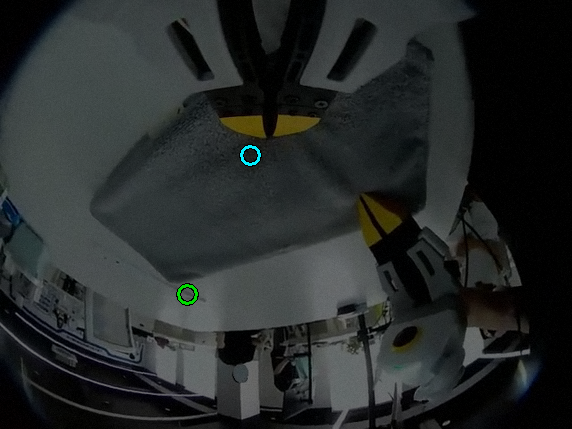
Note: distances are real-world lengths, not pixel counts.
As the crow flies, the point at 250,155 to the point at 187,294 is 382 mm.
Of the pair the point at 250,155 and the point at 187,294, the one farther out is the point at 187,294.
